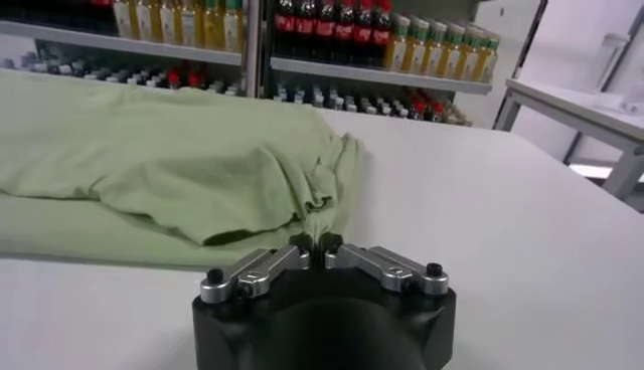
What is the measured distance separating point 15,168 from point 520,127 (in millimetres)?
2393

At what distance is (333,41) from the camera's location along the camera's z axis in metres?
1.219

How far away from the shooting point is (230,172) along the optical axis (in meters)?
0.273

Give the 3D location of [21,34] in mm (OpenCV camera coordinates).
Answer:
(-1003, -501, 1083)

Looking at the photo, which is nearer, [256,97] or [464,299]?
[464,299]

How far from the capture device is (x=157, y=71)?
136.3 cm

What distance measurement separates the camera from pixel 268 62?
116.1 cm

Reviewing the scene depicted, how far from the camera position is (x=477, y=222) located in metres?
0.273

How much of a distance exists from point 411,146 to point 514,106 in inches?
37.27

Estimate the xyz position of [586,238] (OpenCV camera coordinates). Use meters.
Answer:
(0.219, 0.044, 0.275)

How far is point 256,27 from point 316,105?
14.27 inches

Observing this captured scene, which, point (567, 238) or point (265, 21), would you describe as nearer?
point (567, 238)

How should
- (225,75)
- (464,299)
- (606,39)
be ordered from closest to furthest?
1. (464,299)
2. (606,39)
3. (225,75)

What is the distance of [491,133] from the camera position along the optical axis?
0.512 metres

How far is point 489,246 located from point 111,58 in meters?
1.614

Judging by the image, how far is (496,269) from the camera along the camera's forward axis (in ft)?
0.734

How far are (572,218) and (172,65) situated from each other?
59.61 inches

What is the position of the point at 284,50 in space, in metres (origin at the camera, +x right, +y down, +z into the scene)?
(-0.152, -0.501, 1.214)

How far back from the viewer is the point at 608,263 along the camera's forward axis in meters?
0.249

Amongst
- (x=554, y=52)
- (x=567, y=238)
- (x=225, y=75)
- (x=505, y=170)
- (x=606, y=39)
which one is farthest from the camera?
(x=554, y=52)

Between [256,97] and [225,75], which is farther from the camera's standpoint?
[225,75]

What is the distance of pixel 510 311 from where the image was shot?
192 millimetres

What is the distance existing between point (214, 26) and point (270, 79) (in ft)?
0.871
